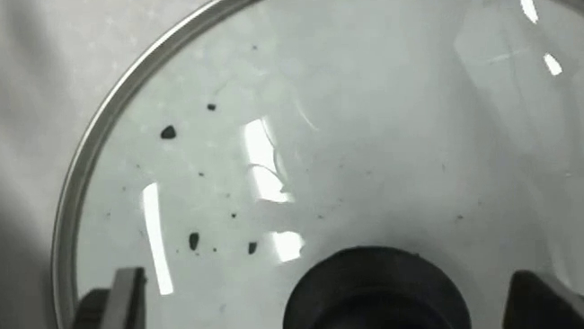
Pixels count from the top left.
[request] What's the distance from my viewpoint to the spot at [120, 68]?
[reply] I'd say 25.3 centimeters.
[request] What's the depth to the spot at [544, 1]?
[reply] Estimated at 23.8 centimeters.
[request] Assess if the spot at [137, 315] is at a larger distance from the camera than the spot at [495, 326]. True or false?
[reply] false
